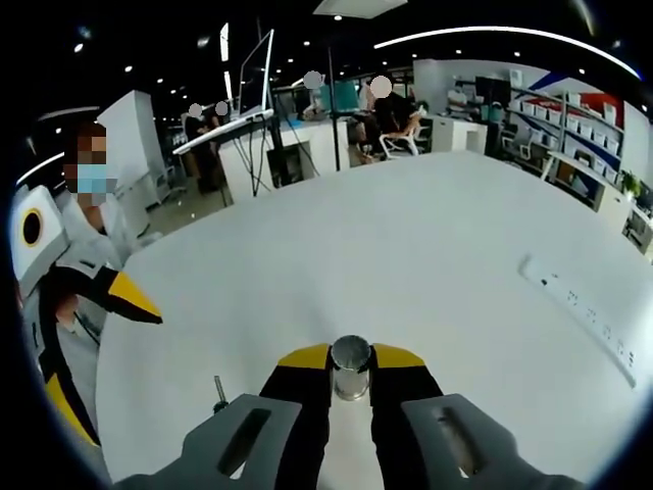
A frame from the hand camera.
the spot at pixel 168,140 depth estimate (cm): 270.3
the spot at pixel 505,349 vs the spot at pixel 410,229 closest: spot at pixel 505,349
the spot at pixel 467,93 to the spot at pixel 404,244 depth separation (cm): 243.5
lens-to-spot at pixel 508,294 distance (cm): 17.3
range to the spot at pixel 391,304 (cm): 18.8
the spot at pixel 467,93 / the spot at pixel 508,294 distance (cm): 445.6
